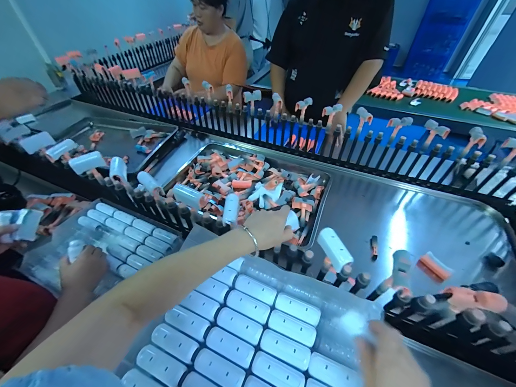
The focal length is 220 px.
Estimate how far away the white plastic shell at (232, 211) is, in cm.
48.2
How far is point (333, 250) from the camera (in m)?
0.402
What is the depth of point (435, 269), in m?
0.615
